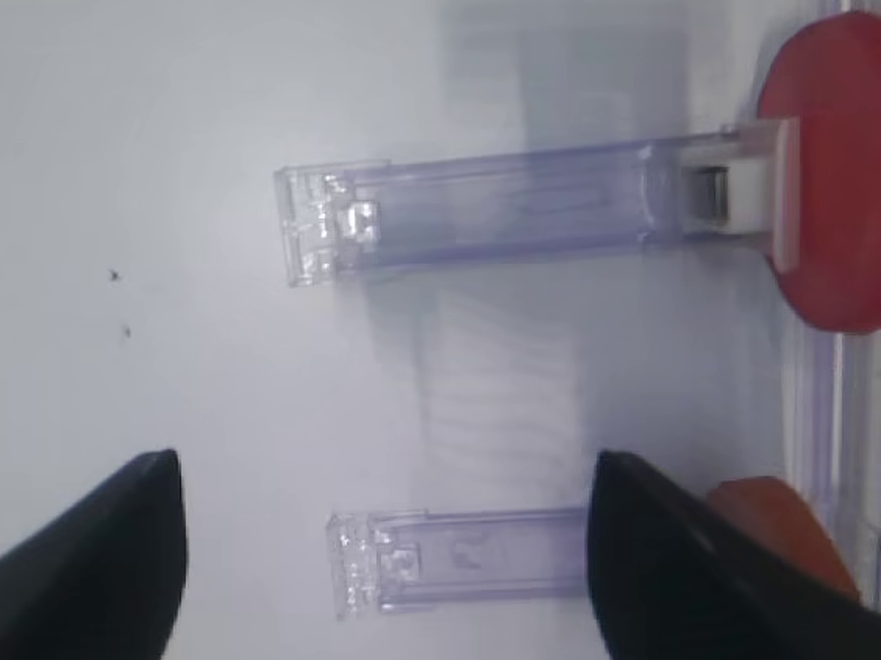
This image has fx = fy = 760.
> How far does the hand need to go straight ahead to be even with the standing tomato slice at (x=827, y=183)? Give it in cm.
7.9 cm.
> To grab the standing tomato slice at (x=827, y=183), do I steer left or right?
Right, judging by the image.
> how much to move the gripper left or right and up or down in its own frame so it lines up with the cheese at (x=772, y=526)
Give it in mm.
The in-plane displacement from the gripper axis to the cheese at (x=772, y=526) amounts to 102 mm to the right and 59 mm down.
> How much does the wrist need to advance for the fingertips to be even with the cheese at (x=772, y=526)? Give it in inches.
Estimated 2.5 in.
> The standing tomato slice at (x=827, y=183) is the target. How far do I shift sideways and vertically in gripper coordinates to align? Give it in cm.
The sideways and vertical offset from the gripper's axis to the standing tomato slice at (x=827, y=183) is 10.6 cm to the right and 2.9 cm up.
